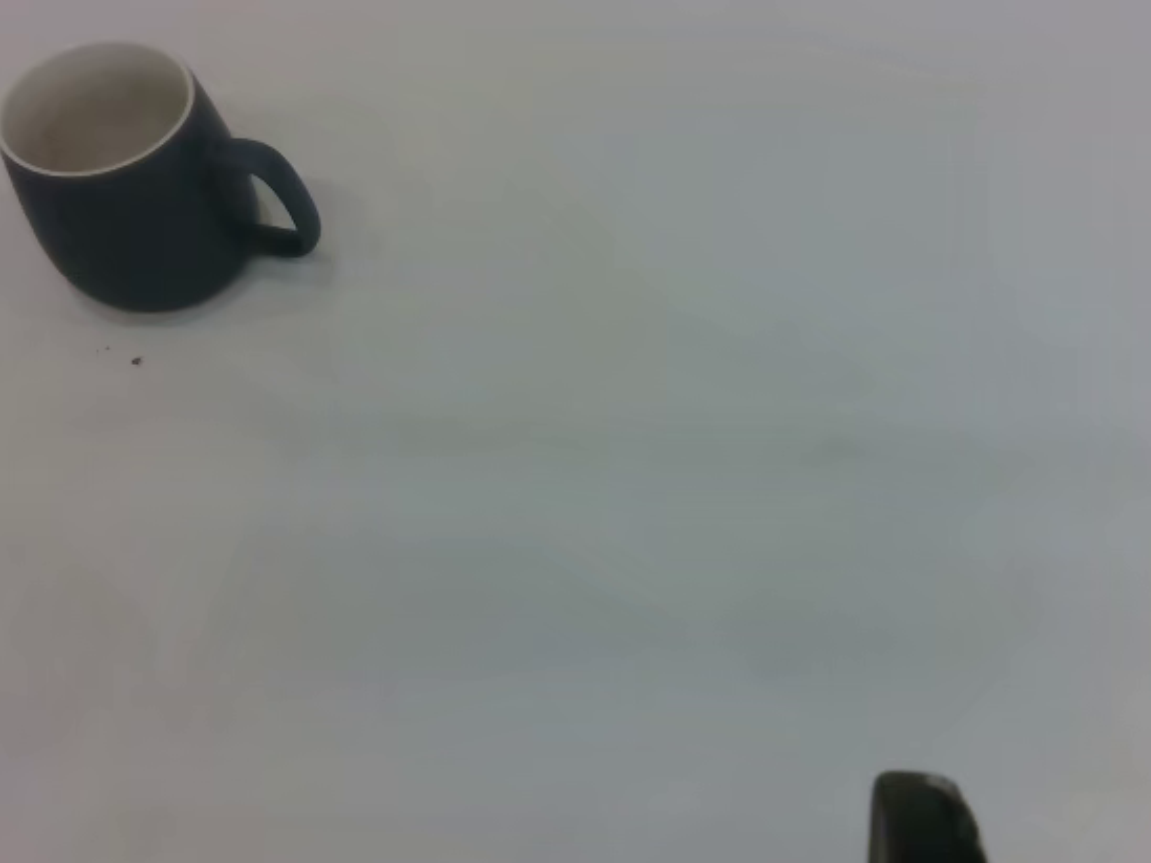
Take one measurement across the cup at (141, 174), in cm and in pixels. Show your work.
True size: about 9.3 cm
Edges: (35, 228), (228, 131)
Apparent size = sqrt((228 - 35)^2 + (228 - 131)^2) = 216 px
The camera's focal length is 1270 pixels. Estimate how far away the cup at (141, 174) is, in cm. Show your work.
Distance = focal length * true size / apparent size = 1270 * 9.3 / 216 = 54.7 cm
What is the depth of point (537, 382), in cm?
56.5
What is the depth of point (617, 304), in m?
0.586
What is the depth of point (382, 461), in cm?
54.6
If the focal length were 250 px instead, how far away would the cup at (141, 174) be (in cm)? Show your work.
Distance = focal length * true size / apparent size = 250 * 9.3 / 216 = 10.8 cm
